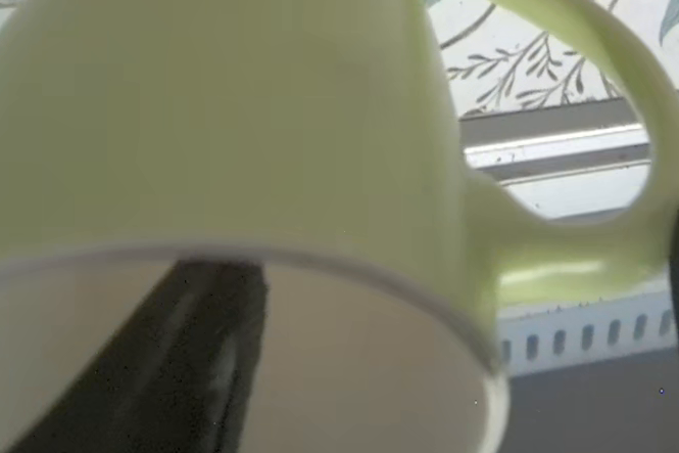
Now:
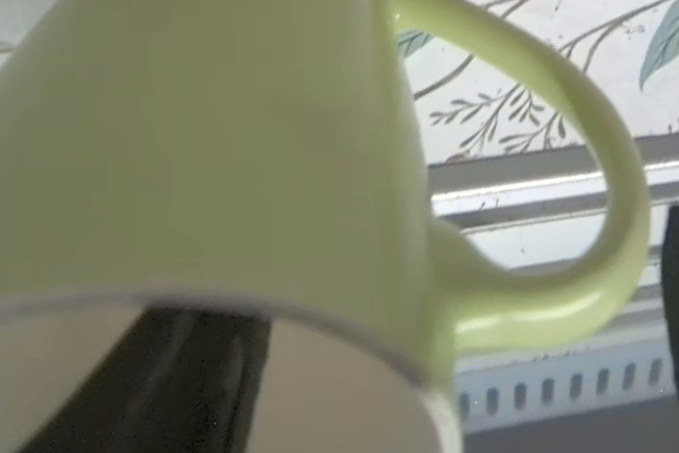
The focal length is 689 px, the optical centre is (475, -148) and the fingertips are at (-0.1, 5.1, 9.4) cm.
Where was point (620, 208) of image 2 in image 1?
[664, 158]
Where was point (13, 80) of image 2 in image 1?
[24, 32]
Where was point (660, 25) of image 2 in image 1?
out of view
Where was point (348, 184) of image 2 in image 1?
[379, 136]
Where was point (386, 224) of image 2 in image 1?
[421, 176]
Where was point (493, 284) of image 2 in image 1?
[537, 235]
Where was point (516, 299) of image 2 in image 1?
[561, 249]
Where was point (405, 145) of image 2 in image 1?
[436, 98]
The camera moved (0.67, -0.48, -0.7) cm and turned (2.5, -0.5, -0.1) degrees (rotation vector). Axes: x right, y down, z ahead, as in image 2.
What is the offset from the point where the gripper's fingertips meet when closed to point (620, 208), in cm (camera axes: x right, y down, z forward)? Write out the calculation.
Same point in image 1: (664, 158)
Lens distortion: small
Without the rotation = (664, 158) rotated by (-2.5, 0.5, 0.1) degrees = (674, 196)
Disparity in x = 674 - 620 = 54 px
Pixels from centre = 674 - 475 = 199 px
Depth = (focal length * move right - pixels from centre * move ahead) / disparity = (689 * 0.67 - 199 * (-0.7)) / 54 = (461.63 - (-139.3)) / 54 = 600.93 / 54 = 11.1 cm
Right of the camera: about 2.4 cm
Down from the camera: about 5.4 cm
From the fingertips = (right, down, depth) - fingertips = (2.4, 5.4, 11.1) - (-0.1, 5.1, 9.4) = (2.5, 0.3, 1.7) cm
If I closed now, would that point be between the fingertips? maybe
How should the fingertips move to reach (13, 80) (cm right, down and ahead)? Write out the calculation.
Same point in image 1: (24, 32)
Lens distortion: small, but non-square pixels can throw off triangulation
Depth by eye: about 10.3 cm
Right of the camera: about -6.9 cm
Down from the camera: about 3.2 cm
From the fingertips = (right, down, depth) - fingertips = (-6.9, 3.2, 10.3) - (-0.1, 5.1, 9.4) = (-6.8, -1.9, 0.9) cm
If I closed now, would that point be between the fingertips? no
